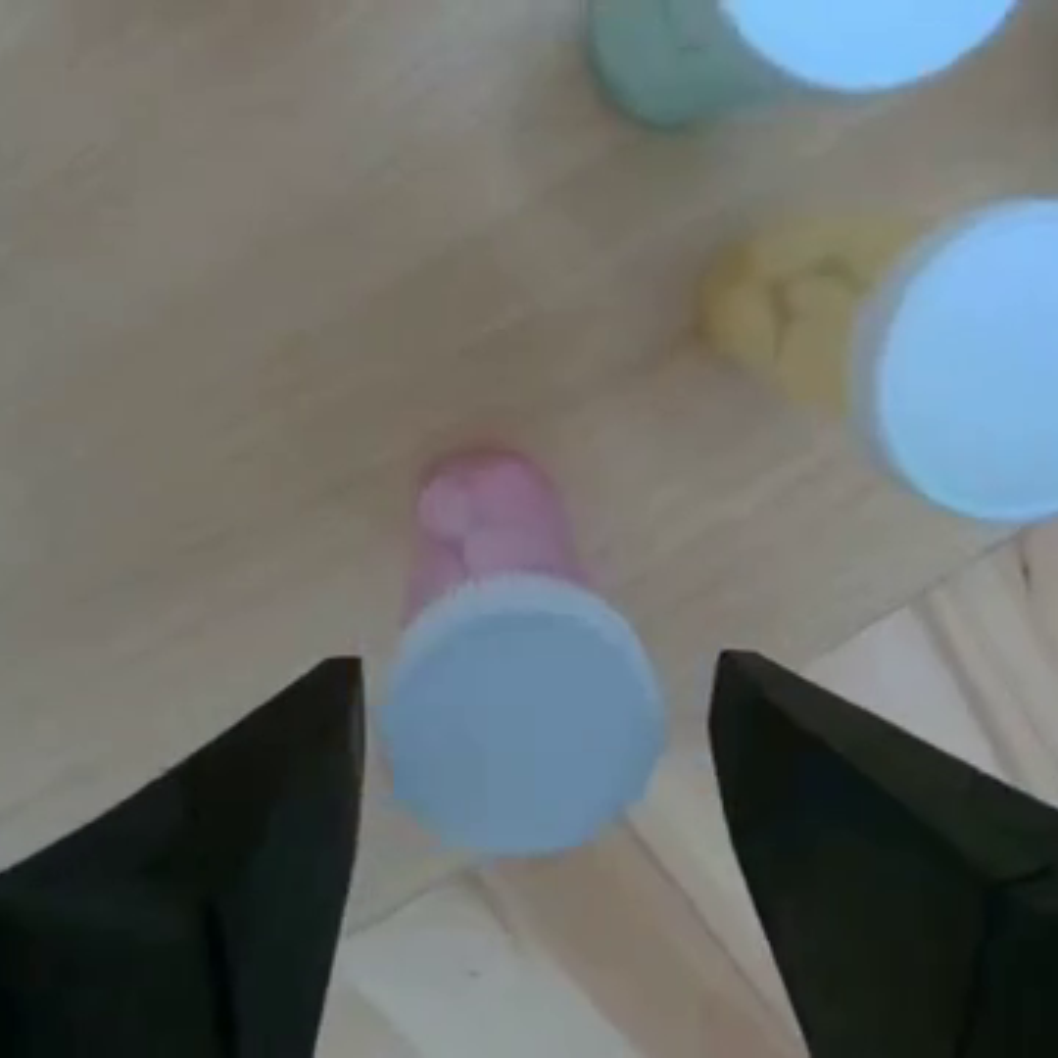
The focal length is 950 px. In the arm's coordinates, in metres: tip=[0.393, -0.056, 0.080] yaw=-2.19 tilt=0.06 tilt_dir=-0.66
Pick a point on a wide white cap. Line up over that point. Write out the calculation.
Wide white cap: at (1024, 348)
Where the gripper would land: (542, 698)
Gap right in the image ~ 0.035 m
Gap up in the image ~ 0.042 m
Image right, in the arm's axes = (cos(yaw), sin(yaw)) = (cos(-2.19), sin(-2.19)) = (-0.580, -0.814)
Image up, in the arm's axes = (-sin(yaw), cos(yaw)) = (0.814, -0.580)
Move = gap right * image right + gap up * image up = 0.035 * (-0.580, -0.814) + 0.042 * (0.814, -0.580) = (0.014, -0.053) m
New position = tip + move = (0.393, -0.056) + (0.014, -0.053) = (0.407, -0.109) m
Length of the move = sqrt(0.014**2 + (-0.053)**2) = 0.055 m
Lined up already (within 0.02 m)? 0.055 >= 0.02, so no
